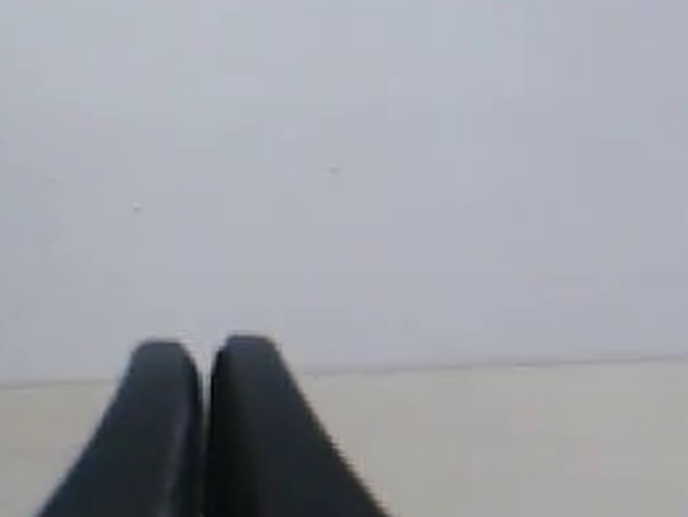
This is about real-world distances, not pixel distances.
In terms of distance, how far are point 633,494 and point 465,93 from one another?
0.202m

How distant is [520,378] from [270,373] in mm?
625

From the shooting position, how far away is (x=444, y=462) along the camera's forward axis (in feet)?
2.187

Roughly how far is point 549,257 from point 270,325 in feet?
0.499

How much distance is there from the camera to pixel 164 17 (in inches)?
24.13

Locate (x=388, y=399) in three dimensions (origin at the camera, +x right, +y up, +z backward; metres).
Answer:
(0.023, -0.073, -0.710)

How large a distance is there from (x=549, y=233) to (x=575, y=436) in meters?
0.101

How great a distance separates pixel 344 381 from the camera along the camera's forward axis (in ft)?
2.375

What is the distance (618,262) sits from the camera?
70.0 centimetres

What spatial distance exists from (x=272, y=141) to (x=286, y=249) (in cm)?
6.5

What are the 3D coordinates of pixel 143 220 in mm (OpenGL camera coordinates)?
(-104, 19, -675)

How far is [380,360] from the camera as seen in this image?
729mm

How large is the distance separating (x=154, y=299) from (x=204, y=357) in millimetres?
52

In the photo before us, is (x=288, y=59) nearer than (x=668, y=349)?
Yes

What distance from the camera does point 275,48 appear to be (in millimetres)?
624

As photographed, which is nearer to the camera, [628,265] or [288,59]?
[288,59]

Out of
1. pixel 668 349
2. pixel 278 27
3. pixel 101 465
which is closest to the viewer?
pixel 101 465

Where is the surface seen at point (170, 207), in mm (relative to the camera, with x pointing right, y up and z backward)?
(-90, 26, -671)

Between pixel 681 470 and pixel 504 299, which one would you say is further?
pixel 504 299

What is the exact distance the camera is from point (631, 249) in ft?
2.281

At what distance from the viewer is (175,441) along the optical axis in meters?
0.097

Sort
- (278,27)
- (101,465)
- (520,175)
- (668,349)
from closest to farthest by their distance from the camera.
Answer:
(101,465) → (278,27) → (520,175) → (668,349)

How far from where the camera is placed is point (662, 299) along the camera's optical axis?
0.714 m
